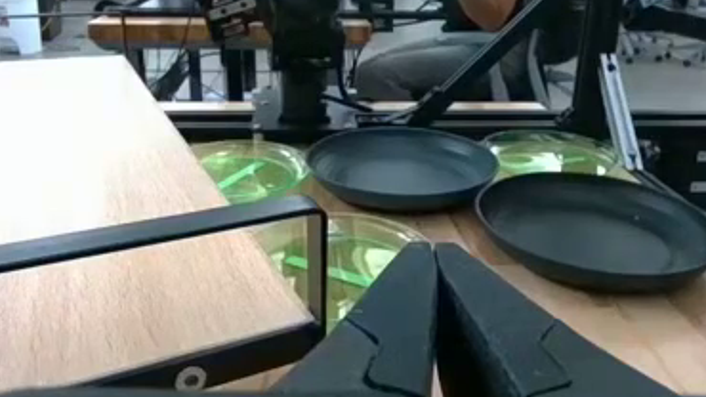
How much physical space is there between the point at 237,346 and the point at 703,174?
759mm

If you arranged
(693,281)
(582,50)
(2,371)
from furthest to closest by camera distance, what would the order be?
(582,50) > (693,281) > (2,371)

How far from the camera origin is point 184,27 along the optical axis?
1.587 m

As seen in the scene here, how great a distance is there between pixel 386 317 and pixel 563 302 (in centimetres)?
38.3

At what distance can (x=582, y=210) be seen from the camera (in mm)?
548

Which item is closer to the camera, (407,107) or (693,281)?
(693,281)

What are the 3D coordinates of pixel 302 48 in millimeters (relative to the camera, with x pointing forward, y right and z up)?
(696, -56, 170)

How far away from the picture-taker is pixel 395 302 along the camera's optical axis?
7.9 cm

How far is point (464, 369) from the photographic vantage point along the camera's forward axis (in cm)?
7.9

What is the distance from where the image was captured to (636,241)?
0.499 metres

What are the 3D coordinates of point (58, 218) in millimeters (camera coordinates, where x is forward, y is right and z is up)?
(217, -101, -7)

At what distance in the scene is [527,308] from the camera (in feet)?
0.251

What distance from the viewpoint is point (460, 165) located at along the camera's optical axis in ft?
2.086

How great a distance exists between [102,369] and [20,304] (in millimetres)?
37

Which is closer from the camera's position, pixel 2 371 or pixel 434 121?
pixel 2 371

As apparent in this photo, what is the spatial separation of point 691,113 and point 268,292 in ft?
2.553

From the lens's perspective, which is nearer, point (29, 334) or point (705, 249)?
point (29, 334)

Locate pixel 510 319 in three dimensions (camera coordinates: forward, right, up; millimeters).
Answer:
(74, 19, -14)

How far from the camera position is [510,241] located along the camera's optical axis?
0.468m

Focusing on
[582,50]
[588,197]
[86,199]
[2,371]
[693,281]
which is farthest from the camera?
[582,50]

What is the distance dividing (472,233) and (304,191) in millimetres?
163

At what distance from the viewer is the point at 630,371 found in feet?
0.202

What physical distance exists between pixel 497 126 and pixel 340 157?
221mm
